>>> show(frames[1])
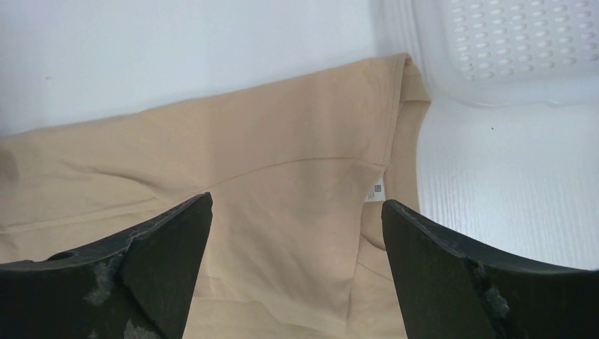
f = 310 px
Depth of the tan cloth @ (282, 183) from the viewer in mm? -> 316 mm from the camera.
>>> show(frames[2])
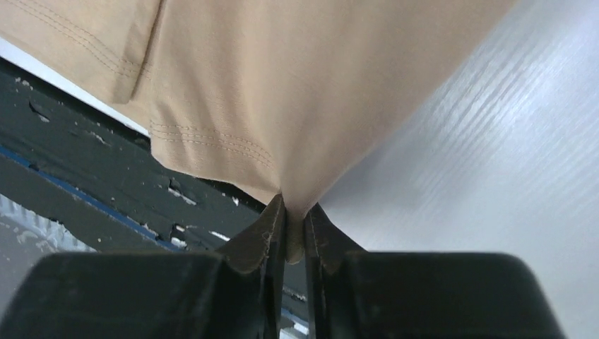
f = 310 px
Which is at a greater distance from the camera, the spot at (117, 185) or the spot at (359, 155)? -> Looks like the spot at (117, 185).
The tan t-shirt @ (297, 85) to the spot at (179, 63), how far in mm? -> They're about 54 mm apart.
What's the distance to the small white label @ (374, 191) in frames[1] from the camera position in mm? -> Roughly 295 mm.
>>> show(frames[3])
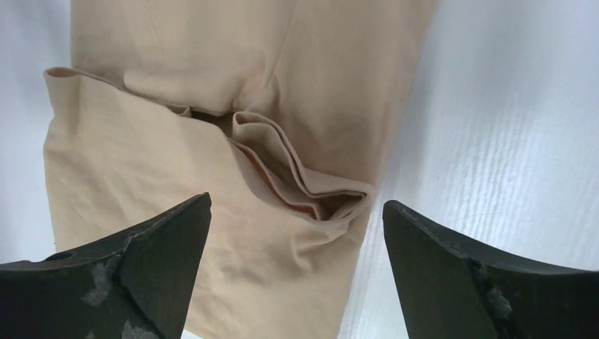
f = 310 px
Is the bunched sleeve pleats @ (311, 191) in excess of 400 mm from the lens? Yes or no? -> no
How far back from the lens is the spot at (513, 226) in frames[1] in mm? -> I'd say 266 mm.
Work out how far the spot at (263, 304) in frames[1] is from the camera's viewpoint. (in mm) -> Roughly 315 mm.
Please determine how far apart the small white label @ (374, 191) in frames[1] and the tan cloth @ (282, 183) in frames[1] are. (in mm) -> They're about 93 mm apart.
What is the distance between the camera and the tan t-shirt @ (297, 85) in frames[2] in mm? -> Its depth is about 118 mm.
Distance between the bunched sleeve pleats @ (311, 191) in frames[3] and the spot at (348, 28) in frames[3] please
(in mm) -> Looks like 93 mm.
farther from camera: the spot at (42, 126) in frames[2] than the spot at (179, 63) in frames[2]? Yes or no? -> yes
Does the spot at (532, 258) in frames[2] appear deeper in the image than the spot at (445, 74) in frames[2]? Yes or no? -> yes
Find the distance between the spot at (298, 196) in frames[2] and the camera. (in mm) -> About 124 mm from the camera.
